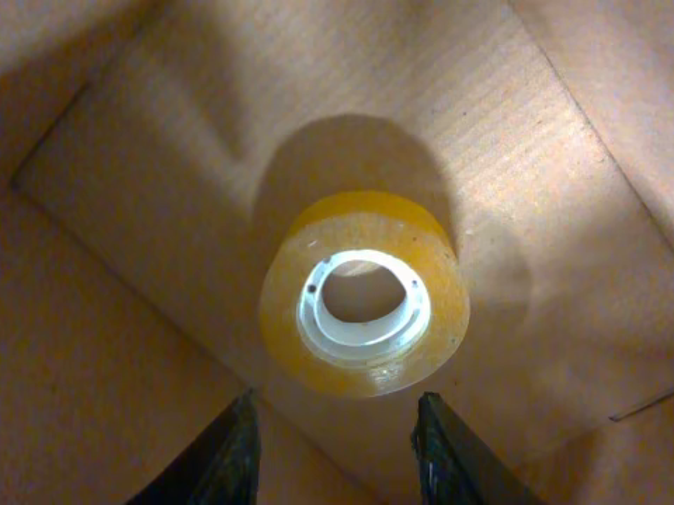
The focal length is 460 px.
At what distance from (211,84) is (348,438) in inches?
4.95

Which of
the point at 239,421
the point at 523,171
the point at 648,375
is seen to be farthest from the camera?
the point at 648,375

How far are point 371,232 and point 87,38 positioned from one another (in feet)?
0.255

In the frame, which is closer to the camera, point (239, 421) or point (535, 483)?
point (239, 421)

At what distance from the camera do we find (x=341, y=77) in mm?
114

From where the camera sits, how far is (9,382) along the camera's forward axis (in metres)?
0.098

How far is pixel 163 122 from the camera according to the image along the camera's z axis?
122 millimetres

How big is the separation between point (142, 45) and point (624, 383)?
0.173m

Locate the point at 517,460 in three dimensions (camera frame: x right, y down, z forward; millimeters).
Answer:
(65, 75, 162)

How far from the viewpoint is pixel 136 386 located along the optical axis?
0.123 meters

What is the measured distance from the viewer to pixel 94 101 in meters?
0.120

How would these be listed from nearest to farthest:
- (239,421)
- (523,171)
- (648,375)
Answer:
(239,421)
(523,171)
(648,375)

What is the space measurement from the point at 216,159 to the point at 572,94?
93 mm

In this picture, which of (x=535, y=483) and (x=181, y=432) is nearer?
(x=181, y=432)

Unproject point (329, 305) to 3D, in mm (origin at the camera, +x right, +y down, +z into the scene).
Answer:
(-2, 16, 142)

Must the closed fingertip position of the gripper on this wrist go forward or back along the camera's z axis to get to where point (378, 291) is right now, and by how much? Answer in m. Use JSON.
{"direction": "forward", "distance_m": 0.043}

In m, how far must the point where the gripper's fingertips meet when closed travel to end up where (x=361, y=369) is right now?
0.033

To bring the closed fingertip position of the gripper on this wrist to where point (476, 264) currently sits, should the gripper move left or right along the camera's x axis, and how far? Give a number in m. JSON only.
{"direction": "right", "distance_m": 0.040}

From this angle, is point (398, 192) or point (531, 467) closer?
point (398, 192)

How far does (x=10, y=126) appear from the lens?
0.107 m

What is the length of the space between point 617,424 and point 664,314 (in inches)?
1.69

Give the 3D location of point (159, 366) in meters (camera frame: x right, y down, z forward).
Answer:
(-0.052, 0.034, 0.133)

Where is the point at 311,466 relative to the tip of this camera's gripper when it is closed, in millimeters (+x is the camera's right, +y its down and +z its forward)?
(-9, 40, 63)

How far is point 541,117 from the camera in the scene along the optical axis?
0.114m

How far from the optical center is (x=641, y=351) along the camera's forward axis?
14.0 centimetres

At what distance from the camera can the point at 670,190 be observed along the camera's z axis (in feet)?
0.326
